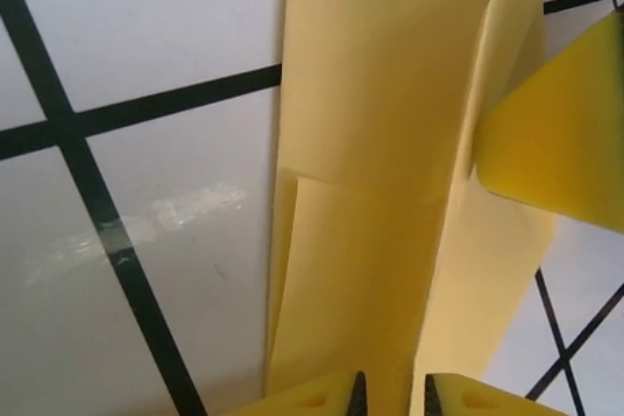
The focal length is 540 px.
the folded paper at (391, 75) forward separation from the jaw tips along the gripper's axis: 5.5 cm
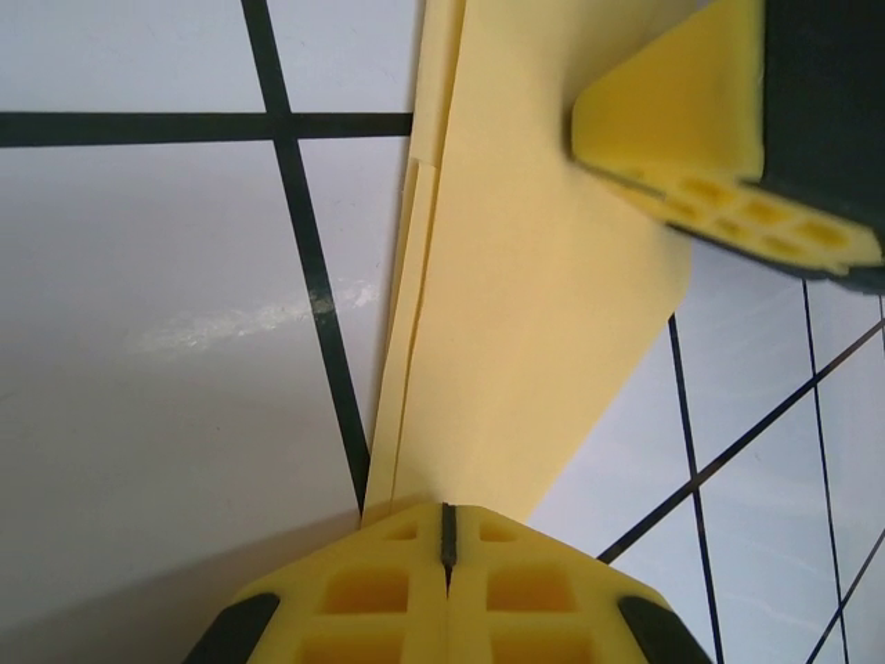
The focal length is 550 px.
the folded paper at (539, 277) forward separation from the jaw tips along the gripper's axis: 4.0 cm
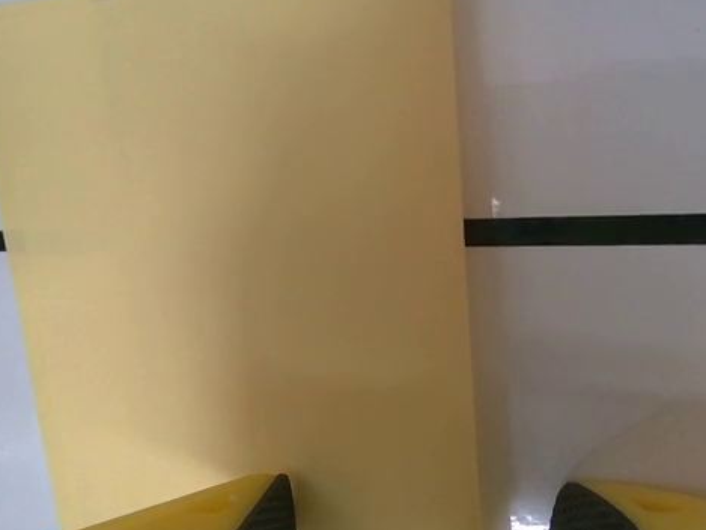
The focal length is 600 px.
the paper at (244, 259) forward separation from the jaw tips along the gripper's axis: 1.8 cm
